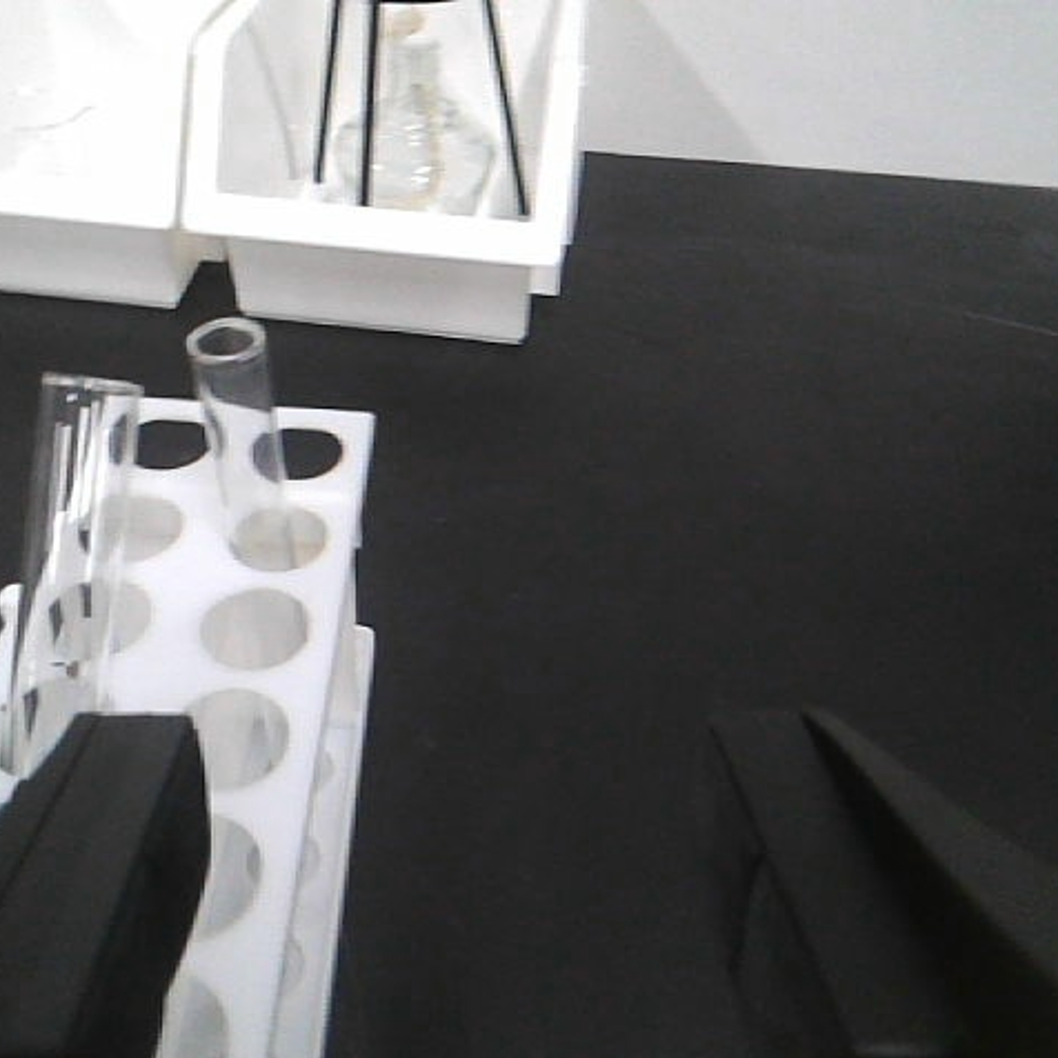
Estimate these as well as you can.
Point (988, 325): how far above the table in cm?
0.0 centimeters

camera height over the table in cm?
27.8 centimeters

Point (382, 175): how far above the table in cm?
6.6 centimeters

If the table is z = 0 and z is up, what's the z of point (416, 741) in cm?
0.0 centimeters

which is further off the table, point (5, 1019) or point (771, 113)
point (5, 1019)

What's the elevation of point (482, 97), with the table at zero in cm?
7.9 centimeters

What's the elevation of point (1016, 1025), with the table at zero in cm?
21.2 centimeters

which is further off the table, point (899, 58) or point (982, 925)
point (982, 925)

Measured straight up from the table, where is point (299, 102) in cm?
6.7 centimeters

